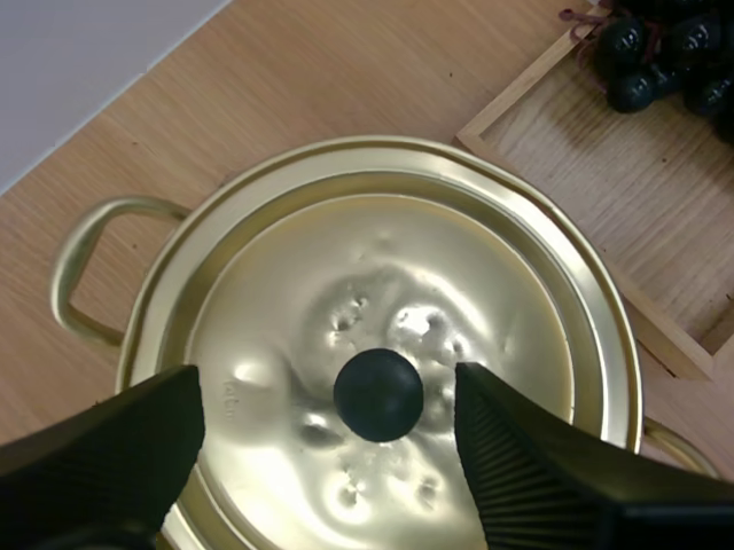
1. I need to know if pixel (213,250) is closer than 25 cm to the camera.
Yes
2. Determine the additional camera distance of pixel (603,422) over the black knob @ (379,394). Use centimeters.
2.7
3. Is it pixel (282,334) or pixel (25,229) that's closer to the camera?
pixel (282,334)
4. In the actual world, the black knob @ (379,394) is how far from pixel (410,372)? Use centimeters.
1.0
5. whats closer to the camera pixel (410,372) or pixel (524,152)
pixel (410,372)
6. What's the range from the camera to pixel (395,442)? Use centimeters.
14.0
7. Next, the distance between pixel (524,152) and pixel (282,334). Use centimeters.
15.4
